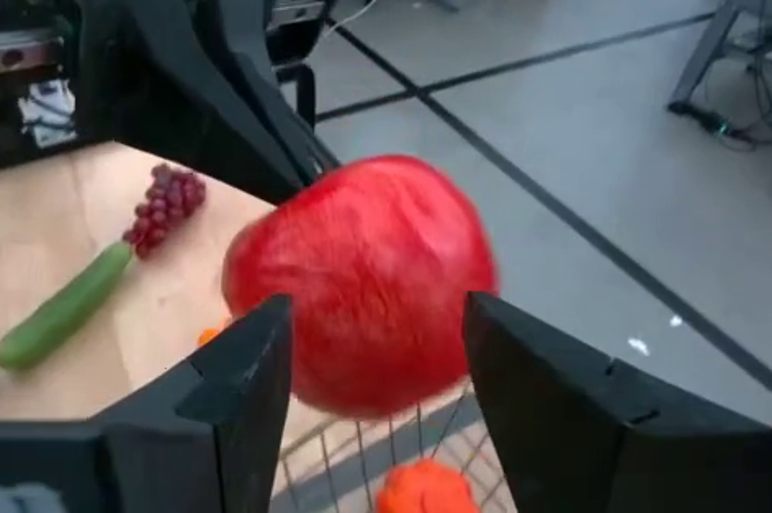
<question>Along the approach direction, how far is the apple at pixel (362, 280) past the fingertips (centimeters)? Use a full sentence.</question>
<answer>The approach depth from the fingertips to the apple at pixel (362, 280) is about 2.3 centimeters.</answer>
